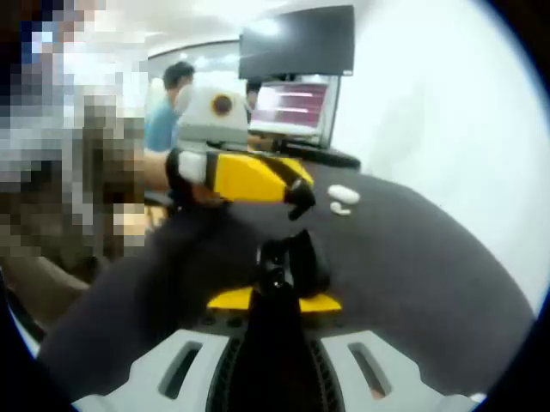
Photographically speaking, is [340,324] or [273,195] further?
[273,195]

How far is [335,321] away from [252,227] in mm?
152

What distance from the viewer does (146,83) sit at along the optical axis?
5.893ft

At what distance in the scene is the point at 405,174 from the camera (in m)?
0.72

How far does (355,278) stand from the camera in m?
0.14

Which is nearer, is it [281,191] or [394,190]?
[281,191]

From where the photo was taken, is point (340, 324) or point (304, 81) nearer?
point (340, 324)

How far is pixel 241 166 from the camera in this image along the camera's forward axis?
0.10 meters

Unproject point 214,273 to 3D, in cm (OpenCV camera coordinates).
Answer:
(-4.9, 5.3, 13.3)

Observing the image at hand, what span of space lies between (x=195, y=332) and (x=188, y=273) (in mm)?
76

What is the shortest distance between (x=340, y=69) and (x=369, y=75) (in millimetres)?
894

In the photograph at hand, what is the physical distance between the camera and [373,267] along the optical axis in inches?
6.33

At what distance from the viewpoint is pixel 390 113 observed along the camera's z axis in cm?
81.8

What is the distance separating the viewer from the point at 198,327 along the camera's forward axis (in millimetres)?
64

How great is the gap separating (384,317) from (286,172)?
0.451 feet

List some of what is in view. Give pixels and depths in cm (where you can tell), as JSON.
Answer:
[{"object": "black table", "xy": [430, 284]}, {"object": "white earphone", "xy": [340, 209], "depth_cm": 28.7}, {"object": "monitor", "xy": [296, 102], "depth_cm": 71.5}]

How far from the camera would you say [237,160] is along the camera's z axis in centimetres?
10.2

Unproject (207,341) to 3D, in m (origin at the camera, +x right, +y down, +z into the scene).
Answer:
(-0.028, 0.055, 0.055)
